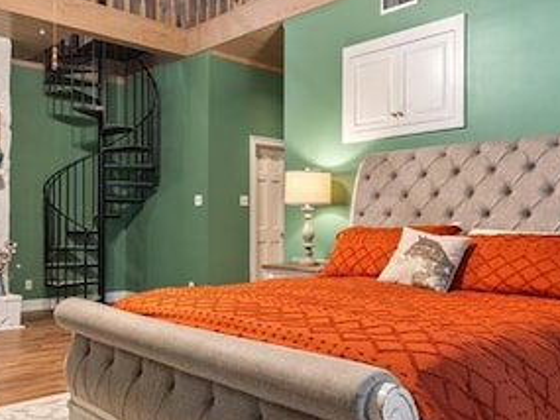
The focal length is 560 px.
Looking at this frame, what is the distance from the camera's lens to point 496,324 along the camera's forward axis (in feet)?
6.25

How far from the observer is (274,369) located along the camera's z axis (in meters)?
1.48

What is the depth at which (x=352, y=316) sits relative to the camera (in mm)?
2040

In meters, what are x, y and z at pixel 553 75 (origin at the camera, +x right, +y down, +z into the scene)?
(1.65, -0.81, 3.53)

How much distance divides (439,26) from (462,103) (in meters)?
0.58

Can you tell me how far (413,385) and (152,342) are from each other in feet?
3.18

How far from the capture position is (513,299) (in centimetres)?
257

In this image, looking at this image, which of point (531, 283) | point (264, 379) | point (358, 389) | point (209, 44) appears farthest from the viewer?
point (209, 44)

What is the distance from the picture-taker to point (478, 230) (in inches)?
137

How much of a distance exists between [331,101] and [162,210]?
2759mm

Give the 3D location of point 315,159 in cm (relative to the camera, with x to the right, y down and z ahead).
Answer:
(30, -43, 494)

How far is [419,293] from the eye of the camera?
273 cm

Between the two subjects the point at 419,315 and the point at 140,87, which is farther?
the point at 140,87

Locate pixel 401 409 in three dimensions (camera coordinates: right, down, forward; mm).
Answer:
(278, 461, 1296)

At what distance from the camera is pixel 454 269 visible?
294 cm

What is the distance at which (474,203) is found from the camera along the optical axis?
3.58 meters

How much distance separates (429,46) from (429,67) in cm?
15

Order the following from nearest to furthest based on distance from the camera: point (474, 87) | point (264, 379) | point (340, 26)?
point (264, 379)
point (474, 87)
point (340, 26)

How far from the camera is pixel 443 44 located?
158 inches

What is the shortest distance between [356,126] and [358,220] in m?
0.82

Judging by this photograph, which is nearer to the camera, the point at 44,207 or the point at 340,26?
the point at 340,26

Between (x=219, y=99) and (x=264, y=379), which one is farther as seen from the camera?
(x=219, y=99)

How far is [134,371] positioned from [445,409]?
1.32 m
